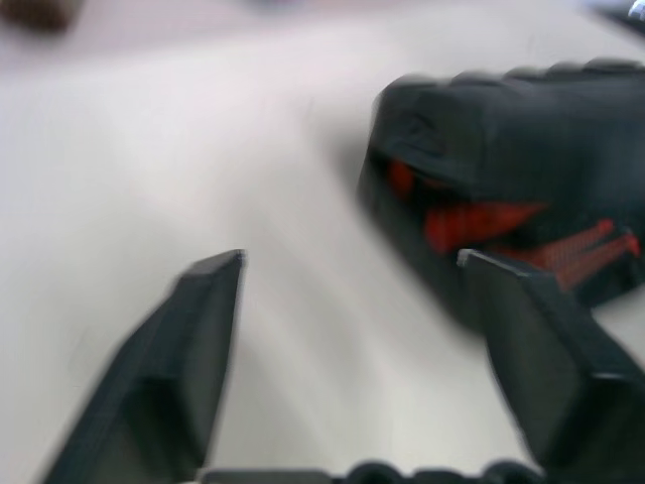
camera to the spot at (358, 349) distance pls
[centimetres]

Roughly 17.7 centimetres from the viewpoint.

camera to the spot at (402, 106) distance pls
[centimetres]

Roughly 18.4 centimetres from the viewpoint.

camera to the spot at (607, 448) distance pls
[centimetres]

Roughly 6.4 centimetres from the viewpoint.

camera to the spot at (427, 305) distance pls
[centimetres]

Roughly 19.9 centimetres from the viewpoint.

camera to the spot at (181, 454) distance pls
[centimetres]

Roughly 6.9 centimetres from the viewpoint.

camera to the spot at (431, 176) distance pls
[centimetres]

Roughly 17.8 centimetres from the viewpoint.

